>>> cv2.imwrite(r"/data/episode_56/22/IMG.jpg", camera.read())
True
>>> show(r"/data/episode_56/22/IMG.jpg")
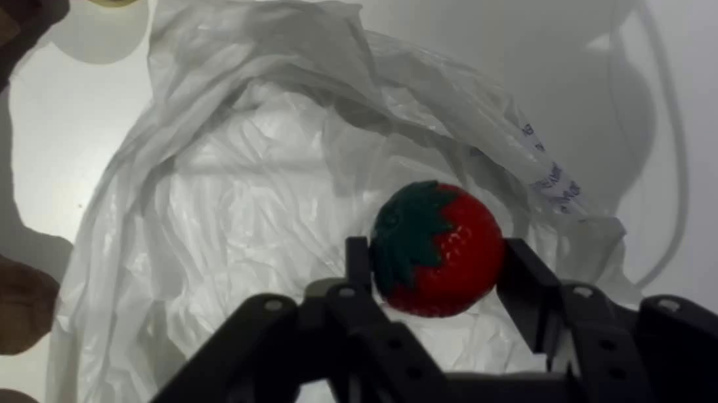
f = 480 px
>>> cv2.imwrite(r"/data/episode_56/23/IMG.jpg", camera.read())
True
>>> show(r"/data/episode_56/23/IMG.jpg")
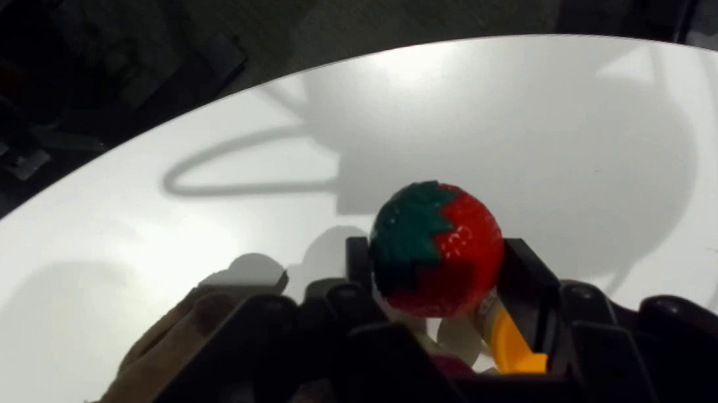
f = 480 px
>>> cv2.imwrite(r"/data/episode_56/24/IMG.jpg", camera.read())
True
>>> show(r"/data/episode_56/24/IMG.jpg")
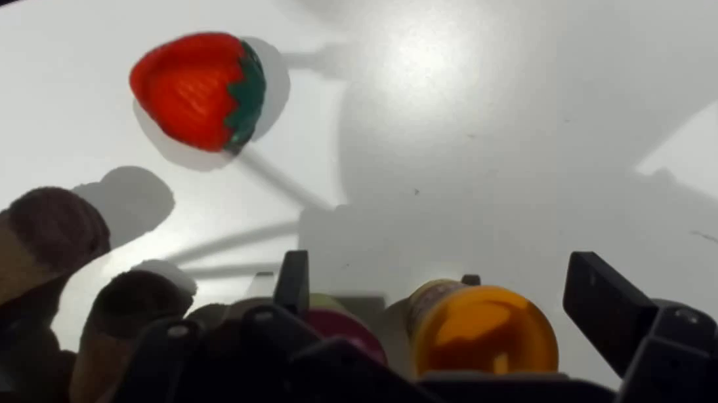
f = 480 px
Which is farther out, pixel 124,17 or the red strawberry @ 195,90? pixel 124,17
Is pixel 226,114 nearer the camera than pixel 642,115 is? yes
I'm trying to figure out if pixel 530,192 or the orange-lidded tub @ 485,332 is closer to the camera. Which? the orange-lidded tub @ 485,332
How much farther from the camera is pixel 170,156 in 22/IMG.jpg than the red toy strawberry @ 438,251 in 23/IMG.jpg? 10.9 cm
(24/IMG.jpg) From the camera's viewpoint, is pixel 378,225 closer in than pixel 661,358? no
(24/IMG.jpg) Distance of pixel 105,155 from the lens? 20.4 cm
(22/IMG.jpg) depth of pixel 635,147 31.7 cm
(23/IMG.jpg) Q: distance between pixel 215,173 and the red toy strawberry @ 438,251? 14.4 cm
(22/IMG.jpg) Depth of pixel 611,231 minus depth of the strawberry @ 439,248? 8.2 cm
